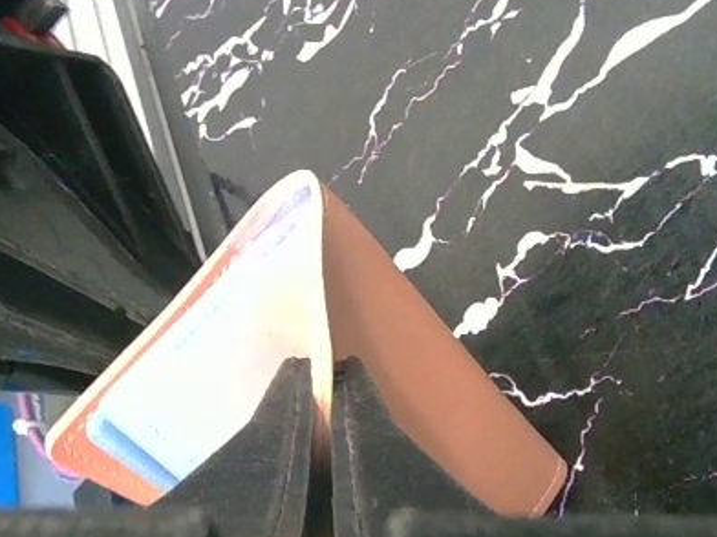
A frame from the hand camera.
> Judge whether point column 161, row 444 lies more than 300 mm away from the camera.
No.
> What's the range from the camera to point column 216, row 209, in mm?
~342 mm.
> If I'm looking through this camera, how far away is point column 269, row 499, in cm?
~8.1 cm.
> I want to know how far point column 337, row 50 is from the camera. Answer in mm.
~300 mm.
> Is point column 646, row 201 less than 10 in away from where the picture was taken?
Yes.
